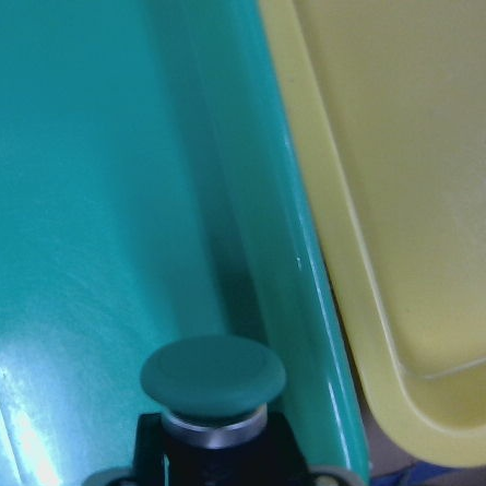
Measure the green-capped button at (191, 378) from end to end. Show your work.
True size ~ 4.0 cm
Edges: (140, 378), (285, 378)
Apparent size = 285 - 140 = 145 px
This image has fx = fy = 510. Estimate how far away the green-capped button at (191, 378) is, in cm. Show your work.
Depth = focal length * true size / apparent size = 510 * 4.0 / 145 = 14.1 cm
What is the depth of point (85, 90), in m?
0.193
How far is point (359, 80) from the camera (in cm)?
19.8
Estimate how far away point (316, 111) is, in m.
0.169
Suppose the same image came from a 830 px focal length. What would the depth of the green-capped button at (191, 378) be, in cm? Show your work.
Depth = focal length * true size / apparent size = 830 * 4.0 / 145 = 22.9 cm
